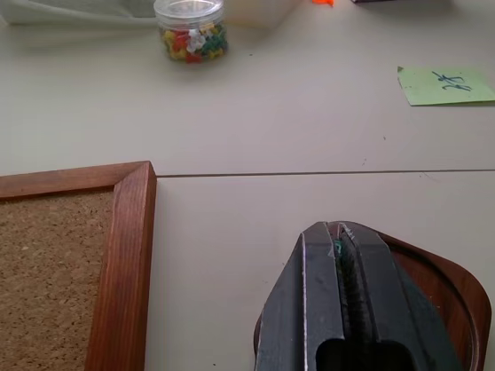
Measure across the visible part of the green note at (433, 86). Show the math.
Physical size: about 8.2 cm
Edges: (401, 86), (487, 86)
Size in the image = 487 - 401 = 86 px
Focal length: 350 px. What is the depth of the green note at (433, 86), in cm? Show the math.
Distance = focal length * physical size / size in the image = 350 * 8.2 / 86 = 33.4 cm
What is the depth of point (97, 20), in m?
0.36
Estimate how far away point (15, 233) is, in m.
0.18
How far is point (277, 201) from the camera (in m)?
0.22
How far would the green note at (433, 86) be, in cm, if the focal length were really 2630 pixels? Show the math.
Distance = focal length * physical size / size in the image = 2630 * 8.2 / 86 = 250.8 cm
